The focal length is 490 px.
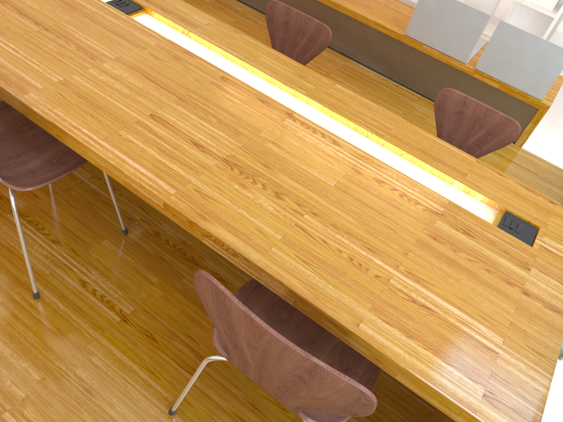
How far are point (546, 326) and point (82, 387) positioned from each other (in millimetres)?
1189

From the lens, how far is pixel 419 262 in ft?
3.61

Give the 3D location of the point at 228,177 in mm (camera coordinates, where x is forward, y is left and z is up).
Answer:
(1168, 126, 80)

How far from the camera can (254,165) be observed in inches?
47.9

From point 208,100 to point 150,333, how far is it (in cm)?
73

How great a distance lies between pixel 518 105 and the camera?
124 inches

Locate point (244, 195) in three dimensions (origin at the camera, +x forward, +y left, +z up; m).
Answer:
(1.14, 0.09, 0.04)

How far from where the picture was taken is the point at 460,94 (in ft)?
7.10

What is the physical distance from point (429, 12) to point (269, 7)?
4.09ft

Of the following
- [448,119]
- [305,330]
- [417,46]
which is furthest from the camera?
[417,46]

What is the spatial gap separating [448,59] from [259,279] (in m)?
2.74

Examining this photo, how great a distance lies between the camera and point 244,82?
59.3 inches

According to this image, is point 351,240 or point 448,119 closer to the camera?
point 351,240

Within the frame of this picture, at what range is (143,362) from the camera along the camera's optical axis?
1438mm

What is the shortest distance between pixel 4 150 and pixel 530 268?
4.73 ft

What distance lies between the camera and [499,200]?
1.32 m

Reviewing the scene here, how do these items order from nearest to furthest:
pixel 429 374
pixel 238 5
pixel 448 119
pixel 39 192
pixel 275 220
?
pixel 429 374 → pixel 275 220 → pixel 39 192 → pixel 448 119 → pixel 238 5

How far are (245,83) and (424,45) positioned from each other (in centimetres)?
223

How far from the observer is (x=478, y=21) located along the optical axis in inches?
119

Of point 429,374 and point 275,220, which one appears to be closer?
point 429,374

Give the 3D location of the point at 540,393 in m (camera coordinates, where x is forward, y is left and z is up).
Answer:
(0.93, -0.50, -0.35)

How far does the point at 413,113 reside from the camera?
3294mm

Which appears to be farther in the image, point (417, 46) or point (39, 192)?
point (417, 46)
